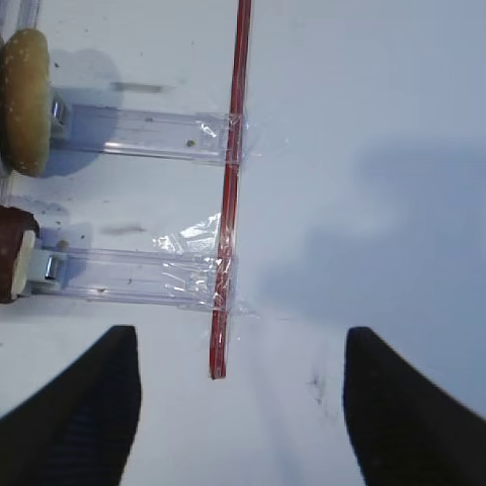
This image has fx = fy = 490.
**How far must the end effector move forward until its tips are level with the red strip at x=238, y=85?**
29.6 cm

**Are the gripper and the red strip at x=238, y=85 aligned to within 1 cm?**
nope

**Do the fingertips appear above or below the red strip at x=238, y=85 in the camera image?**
below

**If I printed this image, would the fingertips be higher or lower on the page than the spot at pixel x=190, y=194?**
lower

